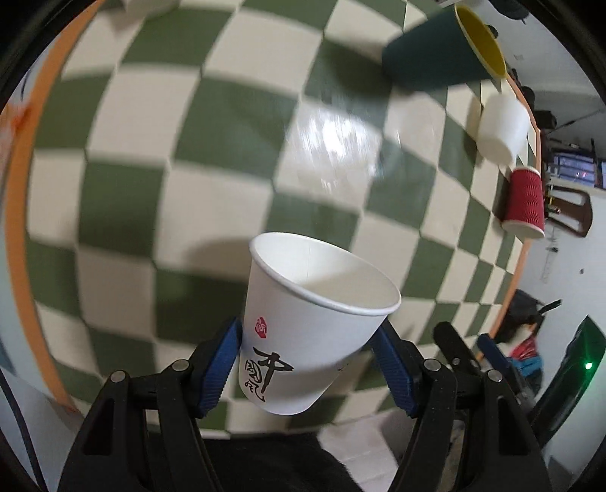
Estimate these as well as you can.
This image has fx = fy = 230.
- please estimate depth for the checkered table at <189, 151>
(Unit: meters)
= 0.112
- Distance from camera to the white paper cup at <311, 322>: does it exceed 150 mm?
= No
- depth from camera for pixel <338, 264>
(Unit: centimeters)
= 13.0
